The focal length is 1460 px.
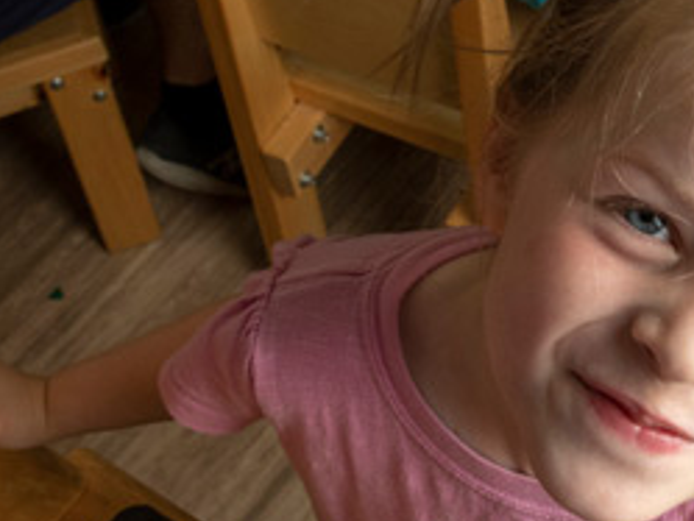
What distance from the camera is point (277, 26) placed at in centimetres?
134

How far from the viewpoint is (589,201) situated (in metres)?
0.57

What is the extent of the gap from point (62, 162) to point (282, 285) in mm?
998

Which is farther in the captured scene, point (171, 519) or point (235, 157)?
point (235, 157)

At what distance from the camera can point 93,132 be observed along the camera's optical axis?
5.01ft

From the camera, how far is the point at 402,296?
2.57 ft

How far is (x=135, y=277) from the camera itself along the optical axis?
1.65m

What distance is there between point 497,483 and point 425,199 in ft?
3.11

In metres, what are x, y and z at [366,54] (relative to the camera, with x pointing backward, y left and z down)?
(-1.32, -0.02, -0.18)

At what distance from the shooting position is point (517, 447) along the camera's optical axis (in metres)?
0.73

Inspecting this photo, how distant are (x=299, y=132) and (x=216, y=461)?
0.34 metres

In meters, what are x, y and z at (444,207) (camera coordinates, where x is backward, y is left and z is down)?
(-1.65, -0.11, -0.06)

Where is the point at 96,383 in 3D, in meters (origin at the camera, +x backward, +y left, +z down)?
(-0.90, 0.15, 0.07)

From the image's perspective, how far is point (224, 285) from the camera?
162 cm

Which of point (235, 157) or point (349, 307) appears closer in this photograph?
point (349, 307)

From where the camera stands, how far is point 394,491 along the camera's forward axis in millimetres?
795

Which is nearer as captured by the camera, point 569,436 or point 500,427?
point 569,436

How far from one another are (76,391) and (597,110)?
1.39 ft

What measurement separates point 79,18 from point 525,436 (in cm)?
95

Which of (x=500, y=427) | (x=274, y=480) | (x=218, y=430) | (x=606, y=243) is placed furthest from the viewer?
(x=274, y=480)

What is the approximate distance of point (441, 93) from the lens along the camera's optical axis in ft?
4.46

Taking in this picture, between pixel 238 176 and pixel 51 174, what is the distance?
23cm

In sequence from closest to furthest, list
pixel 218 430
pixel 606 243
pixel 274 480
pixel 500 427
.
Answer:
pixel 606 243 → pixel 500 427 → pixel 218 430 → pixel 274 480
